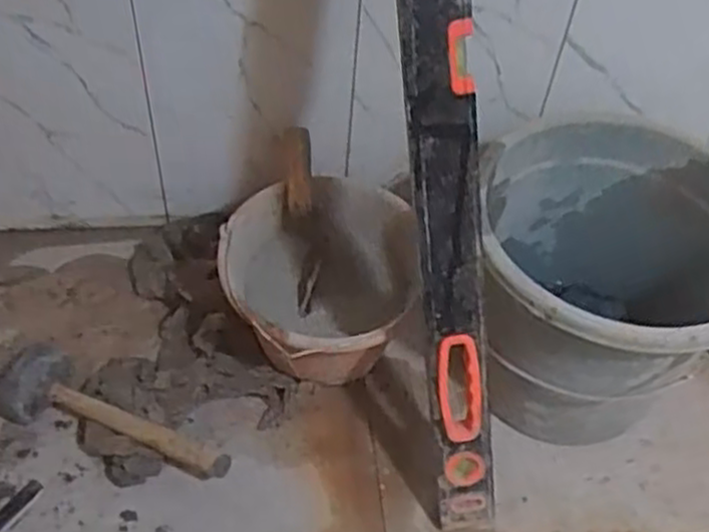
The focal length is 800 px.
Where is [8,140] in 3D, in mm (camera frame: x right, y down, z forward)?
(-448, -163, 1023)

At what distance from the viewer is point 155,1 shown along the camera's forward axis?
0.906 m

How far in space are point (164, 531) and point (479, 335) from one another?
1.324ft

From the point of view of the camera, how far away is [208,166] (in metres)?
1.081

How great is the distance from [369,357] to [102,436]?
32.3cm

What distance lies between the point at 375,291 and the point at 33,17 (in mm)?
514

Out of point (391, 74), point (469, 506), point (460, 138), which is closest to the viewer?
point (460, 138)

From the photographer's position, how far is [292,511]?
2.922ft

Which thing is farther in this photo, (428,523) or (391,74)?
(391,74)

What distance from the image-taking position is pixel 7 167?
1.056m

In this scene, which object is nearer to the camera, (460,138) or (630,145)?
(460,138)

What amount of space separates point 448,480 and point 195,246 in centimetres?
47.8

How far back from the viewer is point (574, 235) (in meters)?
1.018

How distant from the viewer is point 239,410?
96.3 centimetres

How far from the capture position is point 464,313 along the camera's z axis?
0.764 meters

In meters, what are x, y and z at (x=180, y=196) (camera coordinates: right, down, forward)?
(-0.247, -0.098, 1.127)

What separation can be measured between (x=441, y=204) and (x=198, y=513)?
445 millimetres

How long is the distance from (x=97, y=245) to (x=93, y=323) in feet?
0.419

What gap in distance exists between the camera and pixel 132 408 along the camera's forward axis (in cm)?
92.7

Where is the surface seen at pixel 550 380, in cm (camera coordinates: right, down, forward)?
(20.3, 11.9, 84.5)

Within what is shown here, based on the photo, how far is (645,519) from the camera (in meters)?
0.913

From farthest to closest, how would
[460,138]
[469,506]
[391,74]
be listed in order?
[391,74]
[469,506]
[460,138]

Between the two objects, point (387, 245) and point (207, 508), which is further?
point (387, 245)
